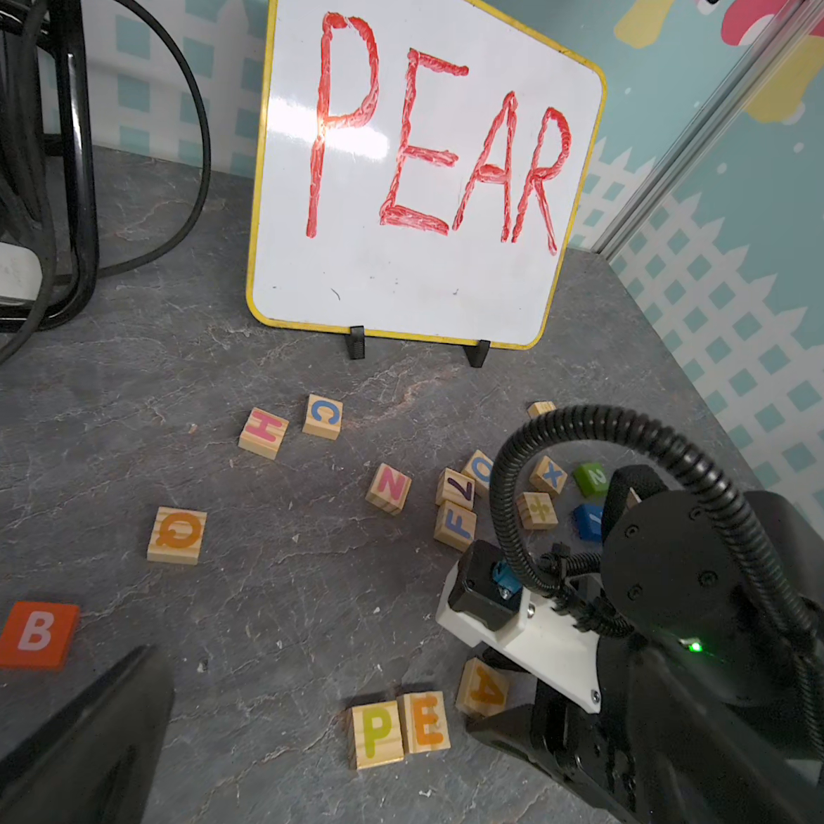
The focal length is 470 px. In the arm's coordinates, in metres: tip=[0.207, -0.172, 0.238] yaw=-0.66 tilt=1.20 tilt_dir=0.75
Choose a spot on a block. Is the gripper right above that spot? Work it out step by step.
Block: pixel (39, 628)
Where the gripper would land: (230, 774)
Error right in the image ≈ -0.112 m
Error up in the image ≈ 0.055 m
Image right, in the arm's axes = (cos(yaw), sin(yaw)) = (cos(-0.66), sin(-0.66)) = (0.790, -0.613)
Image up, in the arm's axes = (-sin(yaw), cos(yaw)) = (0.613, 0.790)
Move = error right × image right + error up × image up = -0.112 × (0.790, -0.613) + 0.055 × (0.613, 0.790) = (-0.055, 0.112) m
New position = tip + move = (0.207, -0.172) + (-0.055, 0.112) = (0.152, -0.060) m
Length of the move = √((-0.055)² + 0.112²) = 0.125 m
Lined up (within 0.02 m)? 0.125 ≥ 0.02, so no
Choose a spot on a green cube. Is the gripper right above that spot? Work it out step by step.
Green cube: pixel (592, 479)
Where the gripper would land: (230, 774)
Error right in the image ≈ 0.311 m
Error up in the image ≈ 0.240 m
Image right, in the arm's axes = (cos(yaw), sin(yaw)) = (cos(-0.66), sin(-0.66)) = (0.790, -0.613)
Image up, in the arm's axes = (-sin(yaw), cos(yaw)) = (0.613, 0.790)
Move = error right × image right + error up × image up = 0.311 × (0.790, -0.613) + 0.240 × (0.613, 0.790) = (0.393, -0.001) m
New position = tip + move = (0.207, -0.172) + (0.393, -0.001) = (0.600, -0.173) m
Length of the move = √(0.393² + (-0.001)²) = 0.393 m
Lined up (within 0.02 m)? 0.393 ≥ 0.02, so no
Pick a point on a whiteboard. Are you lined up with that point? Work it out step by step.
Whiteboard: pixel (371, 261)
Where the gripper would land: (230, 774)
Error right in the image ≈ 0.040 m
Error up in the image ≈ 0.360 m
Image right, in the arm's axes = (cos(yaw), sin(yaw)) = (cos(-0.66), sin(-0.66)) = (0.790, -0.613)
Image up, in the arm's axes = (-sin(yaw), cos(yaw)) = (0.613, 0.790)
Move = error right × image right + error up × image up = 0.040 × (0.790, -0.613) + 0.360 × (0.613, 0.790) = (0.252, 0.260) m
New position = tip + move = (0.207, -0.172) + (0.252, 0.260) = (0.459, 0.088) m
Length of the move = √(0.252² + 0.260²) = 0.362 m
Lined up (within 0.02 m)? 0.362 ≥ 0.02, so no
